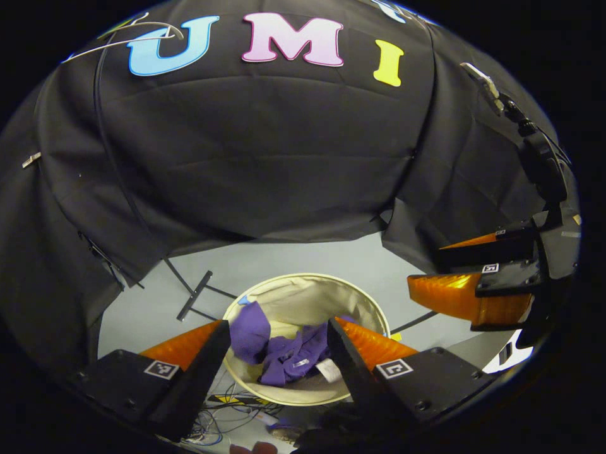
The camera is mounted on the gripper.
Estimate how far from the lens the surface at (152, 354) is. (in millimeters) Answer in JSON.
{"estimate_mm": 68}
Distance between the surface at (166, 193) and the surface at (202, 202) please
(in millimeters) Answer in JSON.
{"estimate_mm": 156}
Depth estimate for the surface at (152, 183), please. (in millimeters) Answer in JSON.
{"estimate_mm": 578}
distance camera the surface at (191, 112)
(in millimeters) Answer in JSON.
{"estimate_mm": 466}
In terms of distance from the camera, by what margin does the surface at (202, 202) exceed the surface at (370, 103)? (in millimeters) Answer in JSON.
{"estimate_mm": 212}
